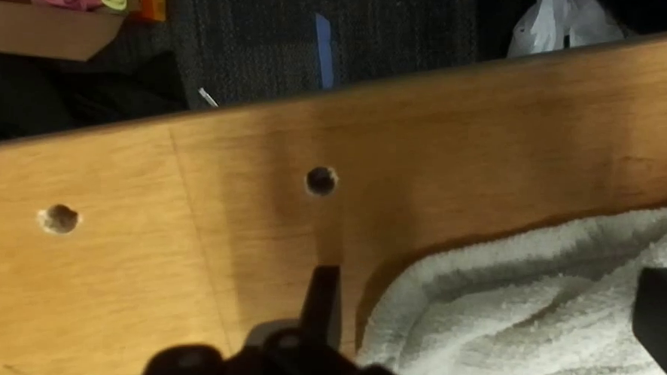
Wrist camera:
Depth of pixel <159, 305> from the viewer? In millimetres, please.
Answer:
The camera is 185 mm from pixel <159, 305>.
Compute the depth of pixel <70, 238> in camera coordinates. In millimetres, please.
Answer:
Roughly 181 mm.
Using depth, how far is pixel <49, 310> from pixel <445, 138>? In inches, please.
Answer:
Close to 5.5 in.
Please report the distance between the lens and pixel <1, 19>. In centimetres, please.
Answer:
83.0 cm from the camera.
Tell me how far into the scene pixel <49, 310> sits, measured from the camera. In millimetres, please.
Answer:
Pixel <49, 310> sits about 187 mm away.
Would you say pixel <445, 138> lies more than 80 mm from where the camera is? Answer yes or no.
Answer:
Yes
